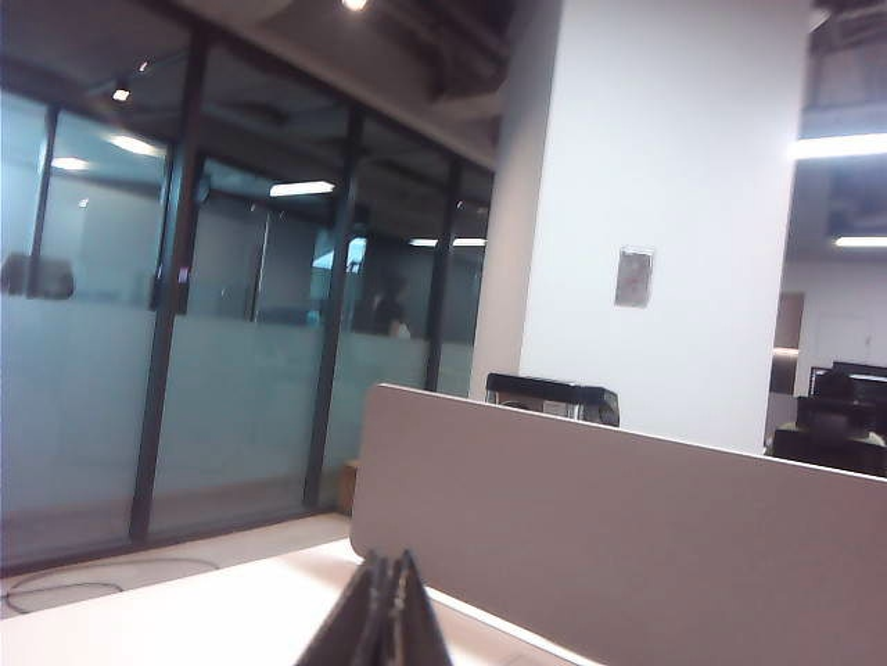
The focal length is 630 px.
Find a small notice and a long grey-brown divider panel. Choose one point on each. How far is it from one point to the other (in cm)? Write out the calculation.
Small notice: at (635, 278), depth ~ 243.3 cm
Long grey-brown divider panel: at (622, 529), depth ~ 87.7 cm
Gap in the image plane ~ 67.2 cm
Depth gap = 243.3 - 87.7 = 155.6 cm
Straight-line distance = sqrt(gap in the image plane**2 + depth gap**2) = sqrt(67.2**2 + 155.6**2) = 169.5 cm
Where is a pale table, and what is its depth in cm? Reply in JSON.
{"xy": [179, 618], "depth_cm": 91.1}
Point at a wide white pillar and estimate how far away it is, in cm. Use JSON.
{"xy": [667, 179], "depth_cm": 246.5}
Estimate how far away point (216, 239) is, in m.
3.236
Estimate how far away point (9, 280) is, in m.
2.569
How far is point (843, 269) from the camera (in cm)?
452.6
